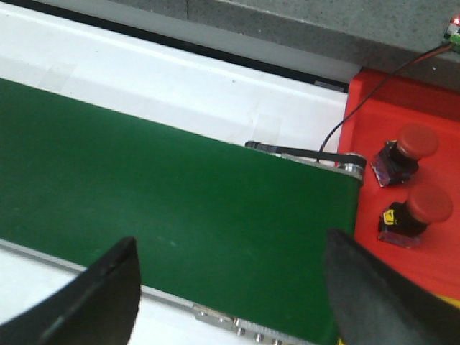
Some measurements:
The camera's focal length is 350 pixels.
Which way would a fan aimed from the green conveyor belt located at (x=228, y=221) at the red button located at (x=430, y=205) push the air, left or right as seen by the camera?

right

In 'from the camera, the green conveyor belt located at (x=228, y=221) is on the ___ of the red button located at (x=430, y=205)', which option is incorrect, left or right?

right

